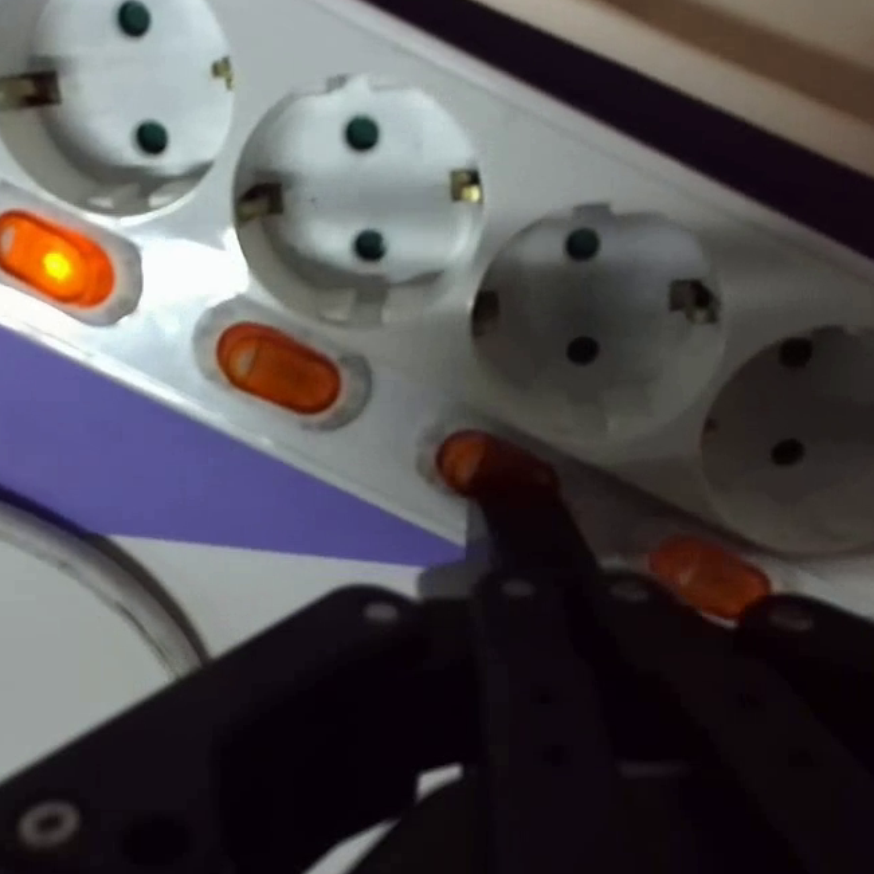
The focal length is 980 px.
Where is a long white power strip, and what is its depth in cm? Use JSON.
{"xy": [328, 187], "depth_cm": 16.7}
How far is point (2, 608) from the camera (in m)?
0.236
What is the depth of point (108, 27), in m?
0.162
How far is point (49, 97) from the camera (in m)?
0.165
